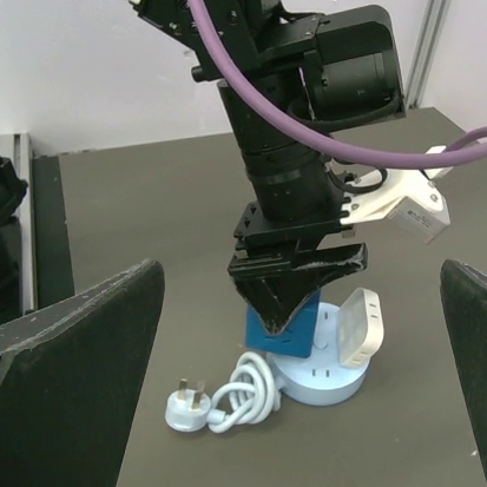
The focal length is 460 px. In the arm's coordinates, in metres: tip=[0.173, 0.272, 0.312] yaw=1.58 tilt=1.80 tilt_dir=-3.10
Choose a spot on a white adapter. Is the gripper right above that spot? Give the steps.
White adapter: at (359, 316)
Where the gripper would land: below the picture
Gap right in the picture ≈ 0.081 m
Gap up in the picture ≈ 0.174 m
Picture right, in the arm's axes = (cos(yaw), sin(yaw)) = (cos(1.58), sin(1.58)) = (-0.009, 1.000)
Picture up, in the arm's axes = (-sin(yaw), cos(yaw)) = (-1.000, -0.009)
Move = gap right * picture right + gap up * picture up = 0.081 * (-0.009, 1.000) + 0.174 * (-1.000, -0.009) = (-0.175, 0.079) m
New position = tip + move = (0.173, 0.272) + (-0.175, 0.079) = (-0.002, 0.351) m
Length of the move = sqrt((-0.175)^2 + 0.079^2) = 0.192 m
Lined up (within 0.02 m)? 0.192 >= 0.02, so no
